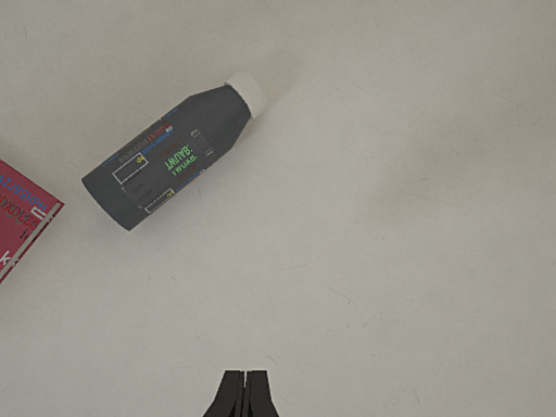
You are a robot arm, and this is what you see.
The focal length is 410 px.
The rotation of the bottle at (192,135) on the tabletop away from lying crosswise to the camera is 42°.
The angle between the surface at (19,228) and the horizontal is 0°.
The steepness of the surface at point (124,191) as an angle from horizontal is 26°.
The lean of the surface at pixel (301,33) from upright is 90°.
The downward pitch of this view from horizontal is 76°.
